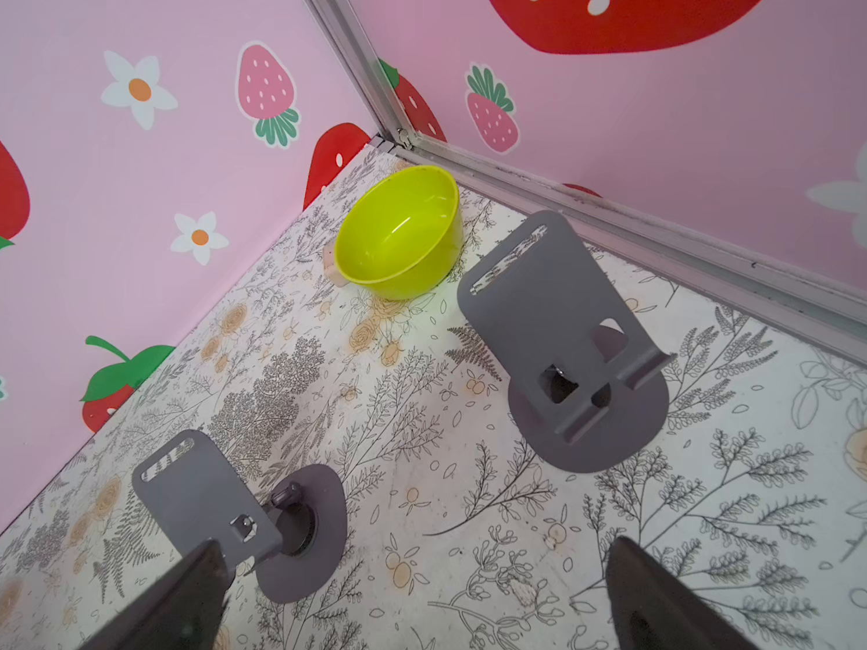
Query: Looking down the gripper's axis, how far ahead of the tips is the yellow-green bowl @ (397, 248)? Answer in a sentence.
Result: Along the gripper's pointing direction, the yellow-green bowl @ (397, 248) lies ahead of the fingertips by 11 in.
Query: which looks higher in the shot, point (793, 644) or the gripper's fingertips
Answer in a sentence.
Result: The gripper's fingertips are higher in the shot.
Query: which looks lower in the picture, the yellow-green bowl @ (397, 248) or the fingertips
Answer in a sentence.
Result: The fingertips are lower in the picture.
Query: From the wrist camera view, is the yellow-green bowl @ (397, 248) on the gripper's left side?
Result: yep
